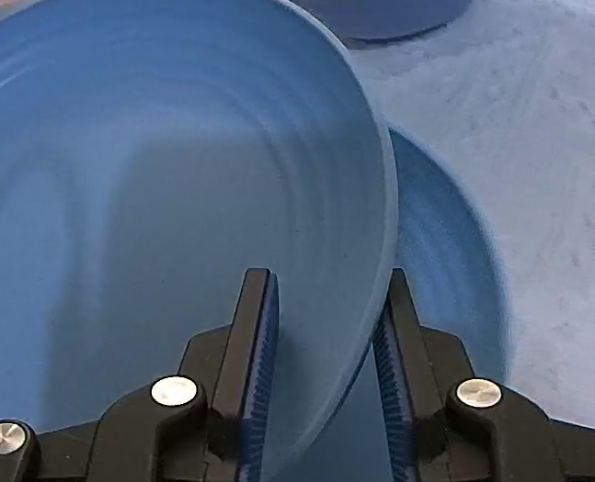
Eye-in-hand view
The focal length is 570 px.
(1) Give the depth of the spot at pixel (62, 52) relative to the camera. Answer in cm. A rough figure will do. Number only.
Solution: 19
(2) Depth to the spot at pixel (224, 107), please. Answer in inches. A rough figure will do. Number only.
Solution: 7
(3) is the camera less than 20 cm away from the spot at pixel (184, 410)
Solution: yes
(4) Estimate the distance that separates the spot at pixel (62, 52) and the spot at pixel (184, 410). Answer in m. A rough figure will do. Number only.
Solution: 0.16
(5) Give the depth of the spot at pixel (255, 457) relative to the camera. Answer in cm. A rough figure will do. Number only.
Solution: 8
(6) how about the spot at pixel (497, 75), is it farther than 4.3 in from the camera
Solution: yes
